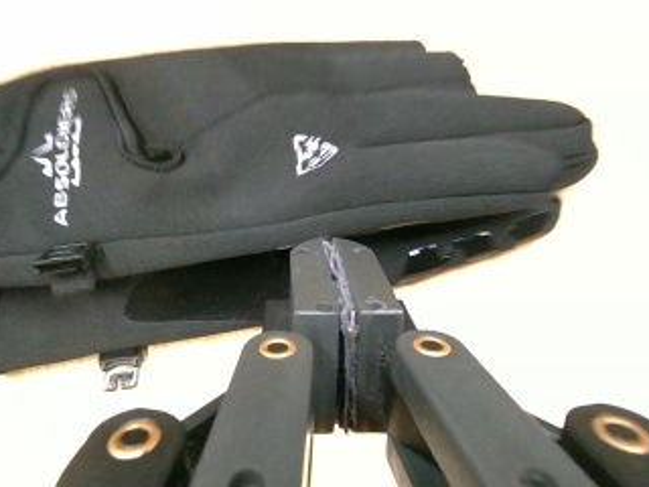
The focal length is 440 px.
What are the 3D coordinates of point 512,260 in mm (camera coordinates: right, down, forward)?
(66, 6, 161)

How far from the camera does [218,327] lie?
140 millimetres

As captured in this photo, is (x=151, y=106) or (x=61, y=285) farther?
(x=151, y=106)

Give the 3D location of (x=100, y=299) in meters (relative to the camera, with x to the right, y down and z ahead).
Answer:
(-0.075, 0.019, 0.142)

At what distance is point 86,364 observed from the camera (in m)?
0.138

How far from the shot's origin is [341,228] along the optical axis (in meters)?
0.137

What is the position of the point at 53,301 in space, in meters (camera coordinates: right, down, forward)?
(-0.091, 0.019, 0.141)

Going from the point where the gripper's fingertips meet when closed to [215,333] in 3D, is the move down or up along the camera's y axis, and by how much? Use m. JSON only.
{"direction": "down", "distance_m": 0.023}

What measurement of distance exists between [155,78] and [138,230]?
0.059 m

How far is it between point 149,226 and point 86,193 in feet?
0.071

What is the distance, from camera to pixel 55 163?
0.422 feet

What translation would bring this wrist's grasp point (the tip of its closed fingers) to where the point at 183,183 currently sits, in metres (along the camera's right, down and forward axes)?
(-0.043, -0.025, 0.019)

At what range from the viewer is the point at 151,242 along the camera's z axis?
0.415 feet

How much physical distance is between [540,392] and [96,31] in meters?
0.257

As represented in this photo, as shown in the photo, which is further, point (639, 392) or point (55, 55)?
point (55, 55)

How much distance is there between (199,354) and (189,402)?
0.016 meters

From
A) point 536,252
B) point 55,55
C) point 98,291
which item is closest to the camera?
point 98,291

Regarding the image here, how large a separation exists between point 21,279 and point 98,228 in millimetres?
26

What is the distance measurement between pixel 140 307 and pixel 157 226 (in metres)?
0.032

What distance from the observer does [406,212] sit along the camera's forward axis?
14.5 cm

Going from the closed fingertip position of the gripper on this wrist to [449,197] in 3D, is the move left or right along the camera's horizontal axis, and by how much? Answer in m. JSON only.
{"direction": "right", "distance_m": 0.040}

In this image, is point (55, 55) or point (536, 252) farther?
point (55, 55)

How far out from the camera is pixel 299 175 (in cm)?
13.9

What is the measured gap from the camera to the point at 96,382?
0.136 metres

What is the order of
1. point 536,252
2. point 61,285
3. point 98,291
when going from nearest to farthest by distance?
point 61,285, point 98,291, point 536,252

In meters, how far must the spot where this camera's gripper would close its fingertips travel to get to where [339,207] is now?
0.030

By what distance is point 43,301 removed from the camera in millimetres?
141
